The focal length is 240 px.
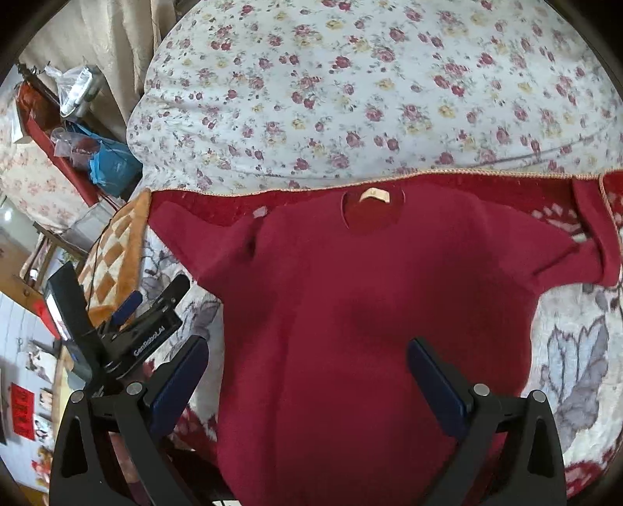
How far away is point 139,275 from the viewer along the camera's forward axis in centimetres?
43.2

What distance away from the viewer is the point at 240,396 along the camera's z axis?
250 millimetres

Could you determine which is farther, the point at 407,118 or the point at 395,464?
the point at 407,118

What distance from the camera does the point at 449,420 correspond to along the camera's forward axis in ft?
0.208

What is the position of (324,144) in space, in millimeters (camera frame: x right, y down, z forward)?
(29, -219, 384)

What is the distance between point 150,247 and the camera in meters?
0.466

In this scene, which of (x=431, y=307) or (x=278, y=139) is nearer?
(x=431, y=307)

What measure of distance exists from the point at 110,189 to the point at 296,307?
1025 millimetres

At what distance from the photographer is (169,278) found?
47.0 centimetres

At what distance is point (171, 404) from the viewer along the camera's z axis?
0.070 meters

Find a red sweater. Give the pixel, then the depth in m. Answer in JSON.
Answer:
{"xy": [350, 292], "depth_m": 0.269}

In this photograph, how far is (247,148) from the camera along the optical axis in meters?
0.447

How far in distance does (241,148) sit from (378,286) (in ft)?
1.319

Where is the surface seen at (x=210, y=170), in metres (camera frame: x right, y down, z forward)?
(-0.235, -0.237, 0.514)

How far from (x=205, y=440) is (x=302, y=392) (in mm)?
179

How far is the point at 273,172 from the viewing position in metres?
0.460

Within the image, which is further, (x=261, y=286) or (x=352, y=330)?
(x=261, y=286)

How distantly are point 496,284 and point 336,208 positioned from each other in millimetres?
252
